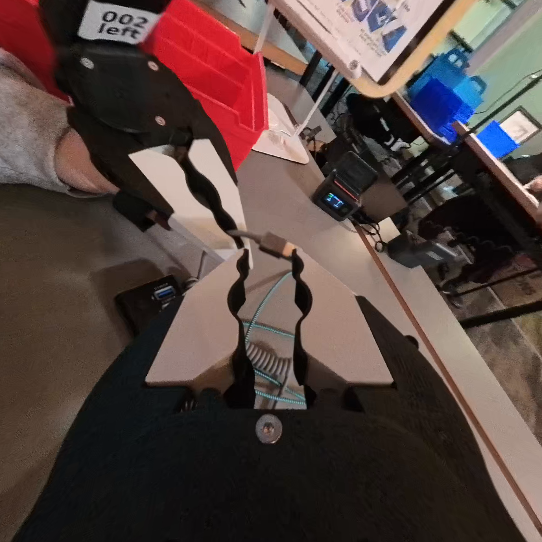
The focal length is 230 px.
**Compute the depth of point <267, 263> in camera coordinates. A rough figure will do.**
The depth is 30 centimetres.

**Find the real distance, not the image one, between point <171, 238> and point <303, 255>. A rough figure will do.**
~18 centimetres

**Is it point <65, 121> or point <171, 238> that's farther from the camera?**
I'd go with point <171, 238>.

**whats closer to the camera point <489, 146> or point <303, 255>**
Point <303, 255>, I think.

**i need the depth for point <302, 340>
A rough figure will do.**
The depth is 8 centimetres.

